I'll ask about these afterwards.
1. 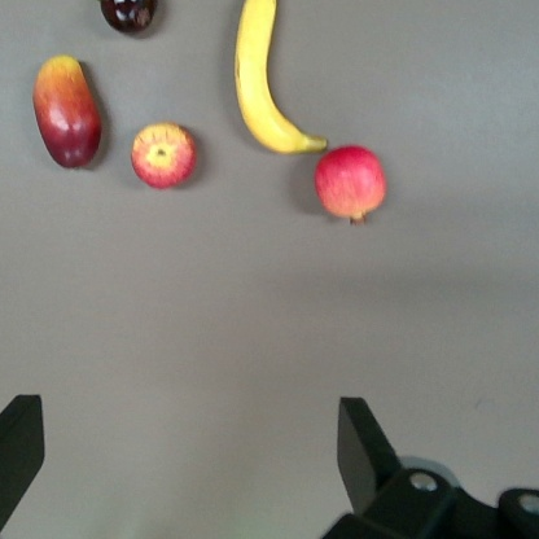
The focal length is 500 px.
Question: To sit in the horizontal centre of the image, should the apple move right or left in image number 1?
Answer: Right

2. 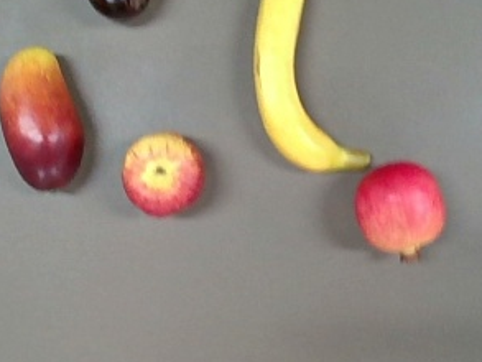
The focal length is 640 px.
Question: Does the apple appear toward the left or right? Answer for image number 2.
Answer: Left

